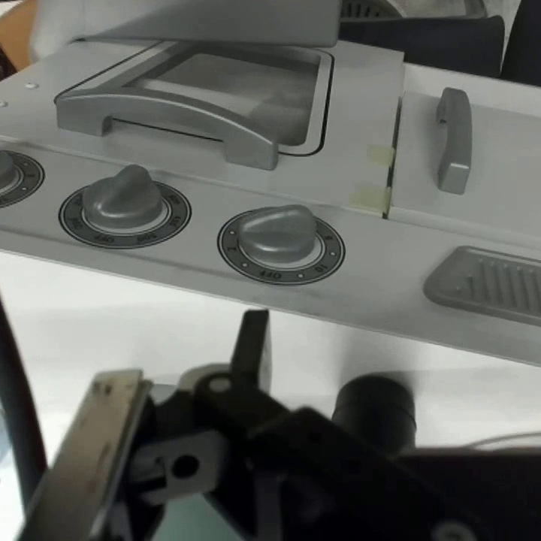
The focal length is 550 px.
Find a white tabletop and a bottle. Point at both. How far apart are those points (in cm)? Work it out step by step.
White tabletop: pixel (490, 391), depth ≈ 22.3 cm
Bottle: pixel (375, 414), depth ≈ 21.3 cm
Offset across the image ≈ 4.8 cm
Depth offset = 22.3 − 21.3 = 1.0 cm
Total distance = √(offset across the image² + depth offset²) = √(4.8² + 1.0²) = 4.9 cm
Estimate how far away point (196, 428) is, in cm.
11.0
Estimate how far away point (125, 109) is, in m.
0.302
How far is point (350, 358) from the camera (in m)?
0.225
